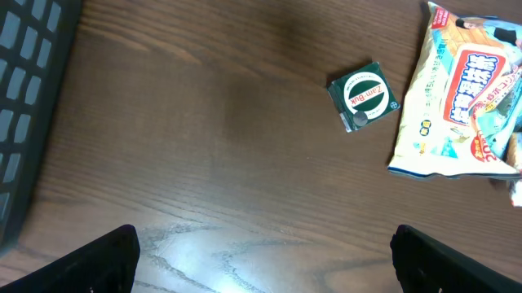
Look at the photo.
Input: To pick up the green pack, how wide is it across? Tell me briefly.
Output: About 2.5 in.
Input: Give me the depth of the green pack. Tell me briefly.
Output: Around 11.9 in.
